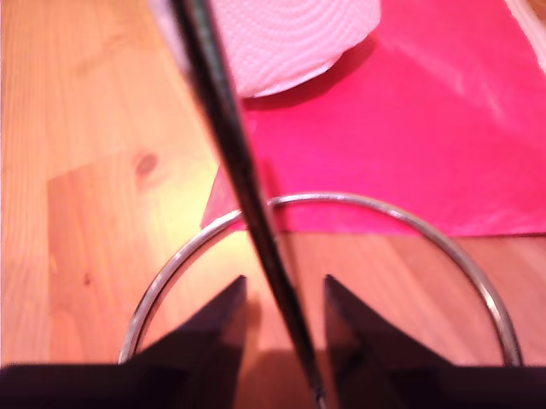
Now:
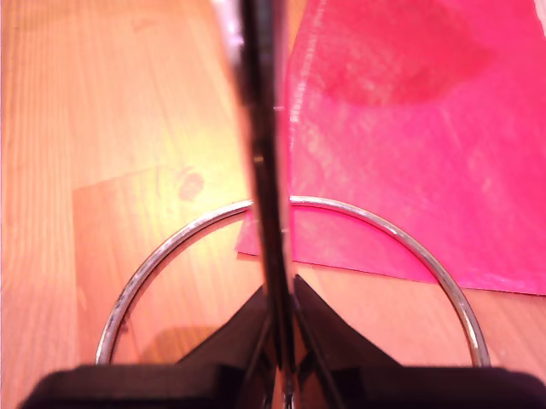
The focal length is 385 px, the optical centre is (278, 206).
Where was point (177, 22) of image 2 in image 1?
[141, 36]
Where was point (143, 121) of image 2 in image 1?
[109, 119]
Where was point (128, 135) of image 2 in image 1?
[95, 132]
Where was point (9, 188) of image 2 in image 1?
out of view
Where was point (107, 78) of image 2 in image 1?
[80, 89]
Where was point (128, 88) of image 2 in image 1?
[97, 94]
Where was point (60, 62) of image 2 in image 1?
[40, 82]
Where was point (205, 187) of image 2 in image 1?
[159, 165]
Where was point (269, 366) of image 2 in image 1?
on the gripper
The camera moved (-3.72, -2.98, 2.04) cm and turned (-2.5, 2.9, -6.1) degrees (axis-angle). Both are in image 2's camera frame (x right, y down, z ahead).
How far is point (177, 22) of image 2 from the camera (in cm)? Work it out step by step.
Same point in image 1: (141, 36)
Lens distortion: small
With the camera's turn undone = (141, 36) rotated by (2.5, -2.9, 6.1) degrees = (136, -3)
Shift in x = 136 - 177 = -41 px
Pixels from centre = 136 - 278 = -142 px
Depth = (focal length * move right - pixels from centre * move ahead) / shift = (385 * (-3.72) - (-142) * 2.04) / (-41) = (-1432.2 - (-289.68)) / (-41) = -1142.52 / (-41) = 27.9 cm
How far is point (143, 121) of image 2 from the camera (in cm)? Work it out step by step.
Same point in image 1: (109, 119)
Lens distortion: small
With the camera's turn undone = (109, 119) rotated by (2.5, -2.9, 6.1) degrees = (95, 80)
Shift in x = 95 - 143 = -48 px
Pixels from centre = 95 - 278 = -183 px
Depth = (focal length * move right - pixels from centre * move ahead) / shift = (385 * (-3.72) - (-183) * 2.04) / (-48) = (-1432.2 - (-373.32)) / (-48) = -1058.88 / (-48) = 22.1 cm
